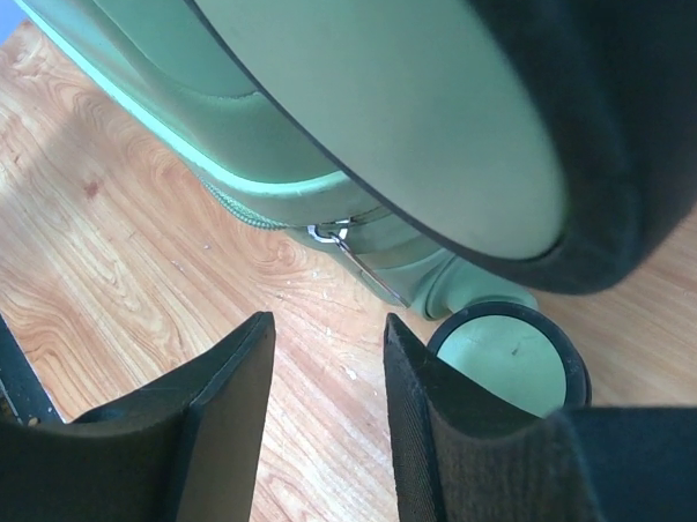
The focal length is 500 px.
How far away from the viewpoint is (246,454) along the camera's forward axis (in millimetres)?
106

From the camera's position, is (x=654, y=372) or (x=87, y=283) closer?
(x=654, y=372)

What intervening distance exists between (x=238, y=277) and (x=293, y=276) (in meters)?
0.04

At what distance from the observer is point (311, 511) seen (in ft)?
0.73

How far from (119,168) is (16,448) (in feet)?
1.29

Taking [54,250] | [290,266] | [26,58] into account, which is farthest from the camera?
[26,58]

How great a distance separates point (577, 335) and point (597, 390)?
0.077 ft

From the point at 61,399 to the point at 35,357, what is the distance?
0.05 m

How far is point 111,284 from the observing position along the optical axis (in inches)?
13.24

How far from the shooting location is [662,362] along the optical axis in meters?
0.20

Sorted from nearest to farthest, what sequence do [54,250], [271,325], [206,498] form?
[206,498] < [271,325] < [54,250]

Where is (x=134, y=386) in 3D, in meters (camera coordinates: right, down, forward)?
(-0.127, 0.074, 0.293)

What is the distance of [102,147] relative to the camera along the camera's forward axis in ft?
1.34

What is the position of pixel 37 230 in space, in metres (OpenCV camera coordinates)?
(-0.251, -0.025, 0.397)

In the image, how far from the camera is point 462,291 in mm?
211

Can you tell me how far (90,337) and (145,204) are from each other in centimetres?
9.9

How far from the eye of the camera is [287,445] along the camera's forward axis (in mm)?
241

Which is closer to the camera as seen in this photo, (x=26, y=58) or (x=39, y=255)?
(x=39, y=255)

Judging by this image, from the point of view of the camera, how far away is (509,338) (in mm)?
195

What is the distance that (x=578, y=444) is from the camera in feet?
0.10

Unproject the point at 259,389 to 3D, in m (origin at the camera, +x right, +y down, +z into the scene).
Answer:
(-0.022, 0.032, 0.122)

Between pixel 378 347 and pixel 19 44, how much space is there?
585mm

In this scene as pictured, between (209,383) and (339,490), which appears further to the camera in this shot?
(339,490)
